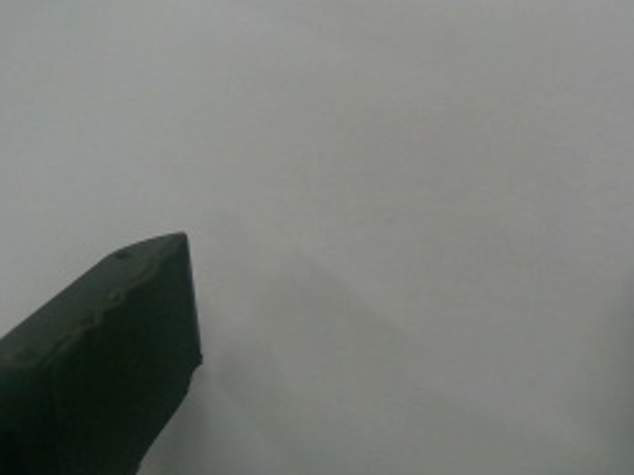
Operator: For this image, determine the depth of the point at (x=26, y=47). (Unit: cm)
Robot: ~15.3 cm
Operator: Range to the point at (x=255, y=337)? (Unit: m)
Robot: ~0.109 m
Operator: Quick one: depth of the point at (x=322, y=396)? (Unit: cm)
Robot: ~10.2 cm
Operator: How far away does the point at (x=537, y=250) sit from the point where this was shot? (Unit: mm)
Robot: ~104 mm
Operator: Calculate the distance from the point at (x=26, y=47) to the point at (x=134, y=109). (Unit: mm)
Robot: ~39 mm
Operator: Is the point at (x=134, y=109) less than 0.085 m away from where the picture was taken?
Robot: no
